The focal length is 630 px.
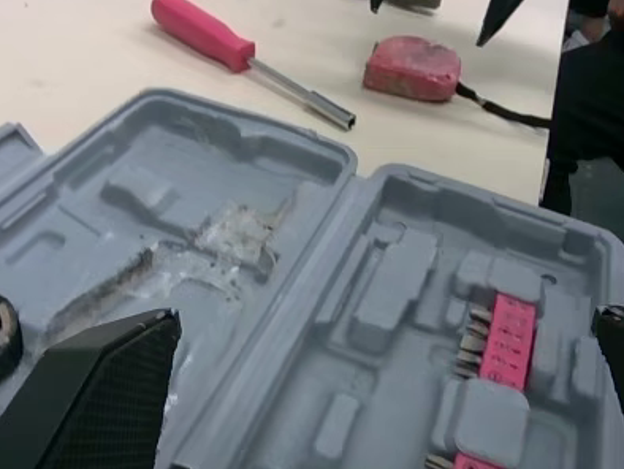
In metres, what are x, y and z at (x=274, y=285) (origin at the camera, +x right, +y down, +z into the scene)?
(-0.015, 0.020, 0.241)

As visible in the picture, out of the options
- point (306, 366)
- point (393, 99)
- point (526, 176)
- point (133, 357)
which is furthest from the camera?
point (393, 99)

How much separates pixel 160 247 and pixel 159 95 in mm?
107

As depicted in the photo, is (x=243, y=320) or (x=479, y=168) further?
(x=479, y=168)

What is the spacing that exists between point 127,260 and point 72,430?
19.0 cm

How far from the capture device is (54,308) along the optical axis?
22.6cm

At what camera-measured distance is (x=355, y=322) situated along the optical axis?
0.228 metres

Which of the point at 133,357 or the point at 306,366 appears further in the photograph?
the point at 306,366

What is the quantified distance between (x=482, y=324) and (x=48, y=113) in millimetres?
257

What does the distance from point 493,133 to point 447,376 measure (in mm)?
210

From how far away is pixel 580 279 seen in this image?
0.265m

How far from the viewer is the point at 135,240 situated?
10.25 inches

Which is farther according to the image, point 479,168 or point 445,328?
point 479,168

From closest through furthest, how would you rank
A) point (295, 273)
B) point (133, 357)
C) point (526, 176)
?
point (133, 357) → point (295, 273) → point (526, 176)

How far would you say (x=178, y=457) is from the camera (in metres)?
0.183

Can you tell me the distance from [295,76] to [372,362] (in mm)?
244

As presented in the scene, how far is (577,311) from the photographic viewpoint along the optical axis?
0.248 m

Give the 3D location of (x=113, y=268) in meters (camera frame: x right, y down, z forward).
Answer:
(-0.078, 0.013, 0.245)

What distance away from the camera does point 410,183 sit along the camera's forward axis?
29.3cm

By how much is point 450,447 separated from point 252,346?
76 mm

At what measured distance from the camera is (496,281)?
0.806 feet

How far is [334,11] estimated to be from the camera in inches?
19.71

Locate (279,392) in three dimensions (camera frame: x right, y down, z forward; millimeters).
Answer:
(-11, 53, 206)
